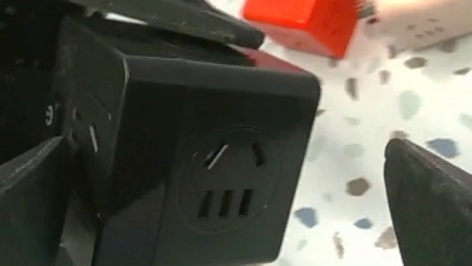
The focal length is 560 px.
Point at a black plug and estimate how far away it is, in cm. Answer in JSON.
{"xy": [188, 130], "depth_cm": 13.5}
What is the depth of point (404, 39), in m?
0.355
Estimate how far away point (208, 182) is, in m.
0.143
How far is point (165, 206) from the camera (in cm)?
13.8
